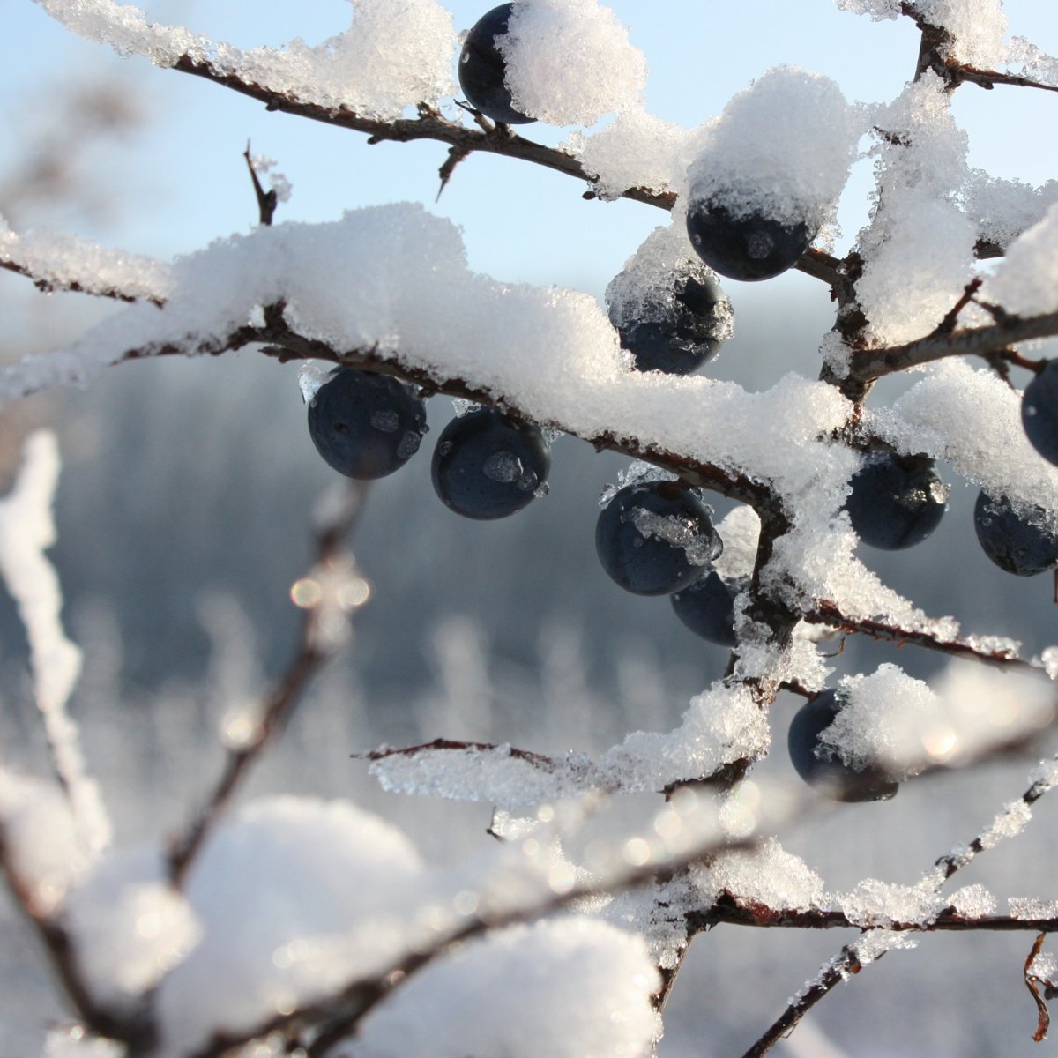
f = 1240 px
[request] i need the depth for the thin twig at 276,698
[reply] That's 3.6 in.
